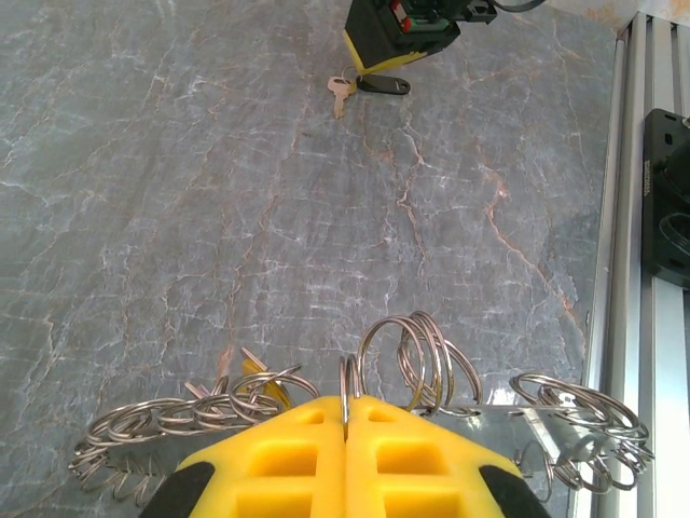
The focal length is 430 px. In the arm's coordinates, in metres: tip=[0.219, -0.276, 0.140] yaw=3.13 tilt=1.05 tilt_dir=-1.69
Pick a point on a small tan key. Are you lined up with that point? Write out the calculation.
Small tan key: at (341, 86)
Where the gripper would land if it went straight down: (303, 484)
Gap right in the picture ~ 0.019 m
Gap up in the picture ~ 0.302 m
Picture right, in the arm's axes = (cos(yaw), sin(yaw)) = (cos(3.13), sin(3.13)) = (-1.000, 0.012)
Picture up, in the arm's axes = (-sin(yaw), cos(yaw)) = (-0.012, -1.000)
Move = gap right * picture right + gap up * picture up = 0.019 * (-1.000, 0.012) + 0.302 * (-0.012, -1.000) = (-0.023, -0.302) m
New position = tip + move = (0.219, -0.276) + (-0.023, -0.302) = (0.196, -0.578) m
Length of the move = sqrt((-0.023)**2 + (-0.302)**2) = 0.303 m
Lined up (within 0.02 m)? 0.303 >= 0.02, so no
